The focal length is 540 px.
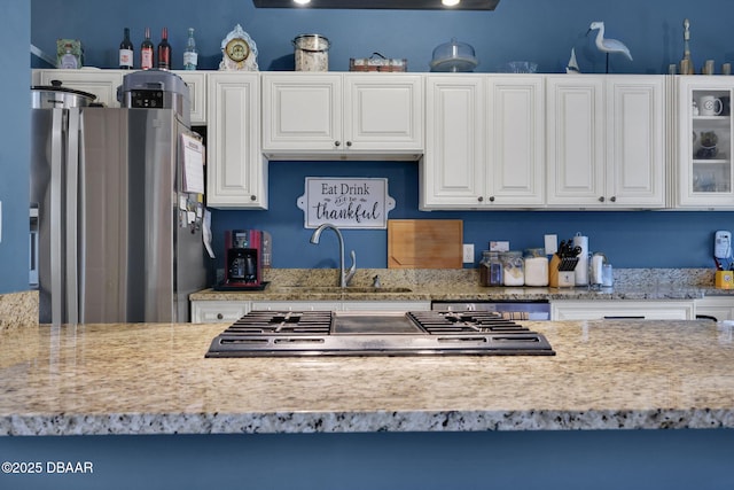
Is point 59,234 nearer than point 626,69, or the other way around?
point 59,234

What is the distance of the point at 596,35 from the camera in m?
3.60

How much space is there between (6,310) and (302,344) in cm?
90

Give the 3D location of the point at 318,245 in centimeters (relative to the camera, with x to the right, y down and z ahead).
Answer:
(-32, 0, 358)

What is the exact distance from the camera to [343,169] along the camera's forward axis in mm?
3594

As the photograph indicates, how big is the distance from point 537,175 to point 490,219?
49 cm

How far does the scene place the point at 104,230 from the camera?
2590 millimetres

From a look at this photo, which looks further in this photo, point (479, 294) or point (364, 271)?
point (364, 271)

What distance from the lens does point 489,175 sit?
3205 millimetres

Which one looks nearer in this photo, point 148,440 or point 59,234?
point 148,440

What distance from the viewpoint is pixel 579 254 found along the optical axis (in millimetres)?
3242

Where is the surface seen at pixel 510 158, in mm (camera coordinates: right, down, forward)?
(848, -507, 3209)

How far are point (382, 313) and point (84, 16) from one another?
314cm

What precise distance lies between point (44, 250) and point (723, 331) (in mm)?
2716

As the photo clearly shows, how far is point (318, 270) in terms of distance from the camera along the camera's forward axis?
355 cm

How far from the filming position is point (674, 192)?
3250mm

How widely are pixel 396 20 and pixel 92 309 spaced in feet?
8.33

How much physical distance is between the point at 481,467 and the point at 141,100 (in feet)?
8.53

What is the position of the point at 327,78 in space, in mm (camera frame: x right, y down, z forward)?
(-231, -971, 3180)

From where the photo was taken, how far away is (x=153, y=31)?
3.53 metres

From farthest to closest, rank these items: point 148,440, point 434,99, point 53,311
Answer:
point 434,99, point 53,311, point 148,440

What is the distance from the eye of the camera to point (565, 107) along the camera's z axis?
3.23 meters

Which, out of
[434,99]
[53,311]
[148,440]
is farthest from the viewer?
[434,99]
